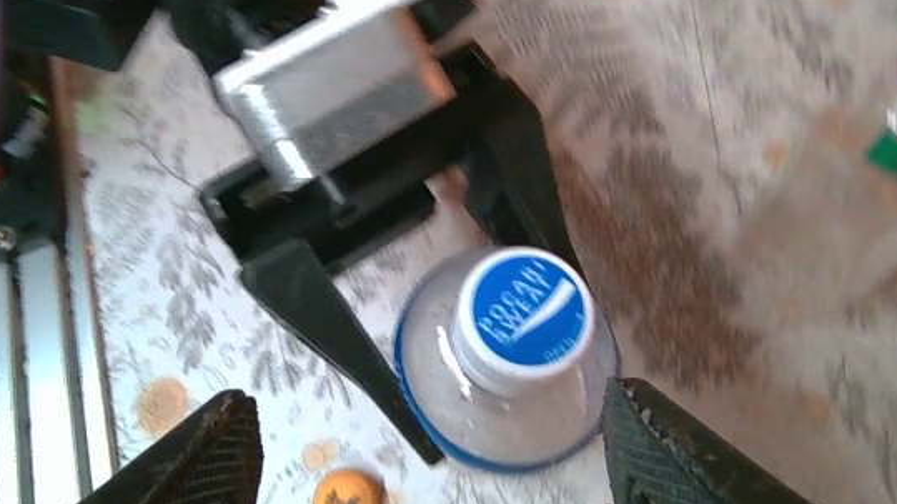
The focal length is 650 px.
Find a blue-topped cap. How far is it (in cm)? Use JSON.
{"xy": [525, 308], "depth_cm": 14.0}
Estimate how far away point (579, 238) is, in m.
0.36
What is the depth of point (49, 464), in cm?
32.7
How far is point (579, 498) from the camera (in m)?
0.29
